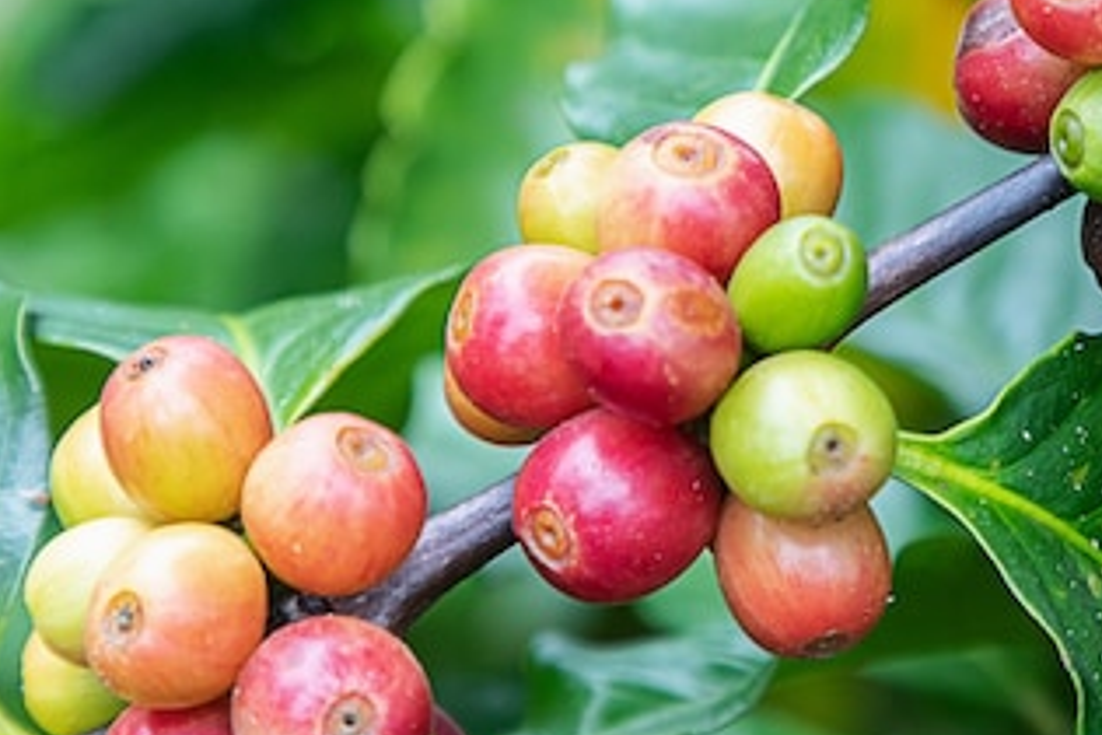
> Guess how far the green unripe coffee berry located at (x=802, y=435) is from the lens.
Depth: 262 millimetres.
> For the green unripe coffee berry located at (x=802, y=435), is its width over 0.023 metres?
No
